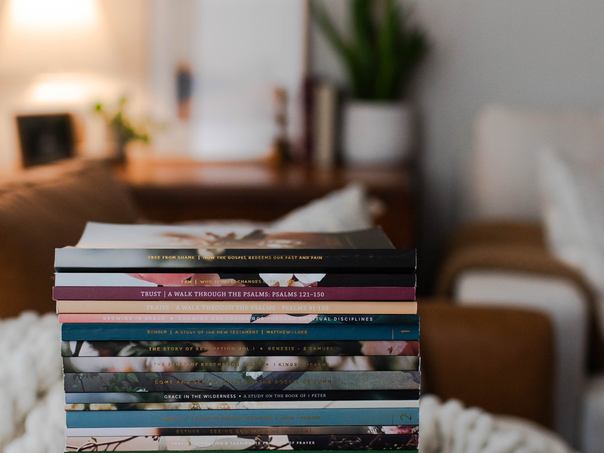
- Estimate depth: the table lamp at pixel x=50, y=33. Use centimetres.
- around 349.5 centimetres
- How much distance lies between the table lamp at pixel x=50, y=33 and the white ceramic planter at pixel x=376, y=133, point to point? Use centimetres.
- around 92.6 centimetres
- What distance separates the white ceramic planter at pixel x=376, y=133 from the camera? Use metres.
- around 3.599 metres
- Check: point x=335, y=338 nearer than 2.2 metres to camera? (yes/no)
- yes
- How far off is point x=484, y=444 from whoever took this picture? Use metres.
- around 2.055 metres
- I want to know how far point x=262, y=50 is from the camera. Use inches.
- around 147.8 inches
